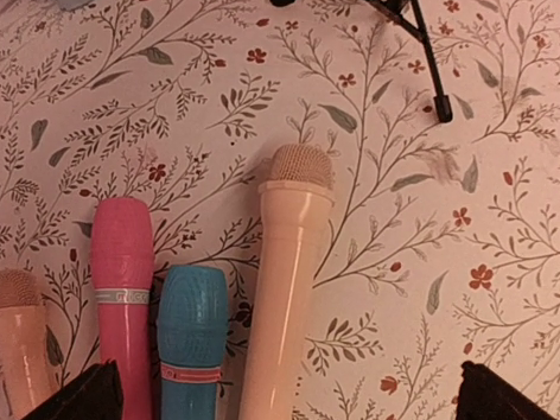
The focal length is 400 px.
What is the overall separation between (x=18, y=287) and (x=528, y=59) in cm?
46.3

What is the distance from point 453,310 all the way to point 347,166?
128 millimetres

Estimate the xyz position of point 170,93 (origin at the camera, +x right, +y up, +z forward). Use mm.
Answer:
(-92, 96, 319)

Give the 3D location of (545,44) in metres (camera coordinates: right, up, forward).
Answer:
(0.261, 0.159, 0.315)

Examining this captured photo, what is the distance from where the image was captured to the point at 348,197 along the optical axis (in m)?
0.28

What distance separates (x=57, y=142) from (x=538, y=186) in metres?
0.40

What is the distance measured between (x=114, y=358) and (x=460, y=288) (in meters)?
0.23

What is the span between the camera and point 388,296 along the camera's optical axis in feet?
0.86

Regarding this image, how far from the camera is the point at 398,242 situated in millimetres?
272

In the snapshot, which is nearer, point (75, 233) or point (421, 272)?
point (421, 272)

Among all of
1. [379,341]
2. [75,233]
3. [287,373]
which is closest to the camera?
[287,373]

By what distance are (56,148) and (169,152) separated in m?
0.11

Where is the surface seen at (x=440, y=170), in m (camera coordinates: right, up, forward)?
(0.120, 0.029, 0.285)

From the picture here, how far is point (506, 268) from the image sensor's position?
0.855ft

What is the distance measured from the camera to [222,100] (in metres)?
0.31

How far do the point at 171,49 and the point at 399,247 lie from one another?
25.4cm

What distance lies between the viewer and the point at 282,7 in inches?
13.34

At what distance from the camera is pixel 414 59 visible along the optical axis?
0.32 metres

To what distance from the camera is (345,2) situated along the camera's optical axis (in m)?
0.34

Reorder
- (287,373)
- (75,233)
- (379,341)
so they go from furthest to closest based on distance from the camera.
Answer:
1. (75,233)
2. (379,341)
3. (287,373)

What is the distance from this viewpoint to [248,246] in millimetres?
278

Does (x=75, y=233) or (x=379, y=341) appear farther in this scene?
(x=75, y=233)

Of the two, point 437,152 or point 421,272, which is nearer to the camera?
point 421,272
